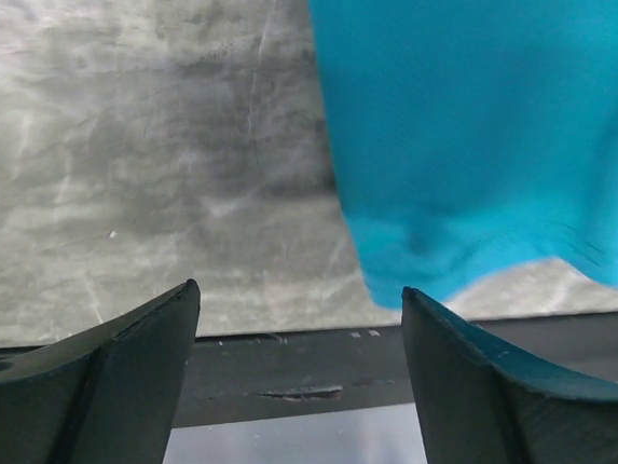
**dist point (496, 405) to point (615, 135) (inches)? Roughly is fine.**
About 4 in

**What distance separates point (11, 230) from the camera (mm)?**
About 145 mm

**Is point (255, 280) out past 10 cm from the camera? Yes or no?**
Yes

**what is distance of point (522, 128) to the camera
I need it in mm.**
About 131 mm

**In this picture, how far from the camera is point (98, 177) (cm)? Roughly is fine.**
About 13 cm

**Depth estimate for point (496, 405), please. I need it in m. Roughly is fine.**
About 0.07 m

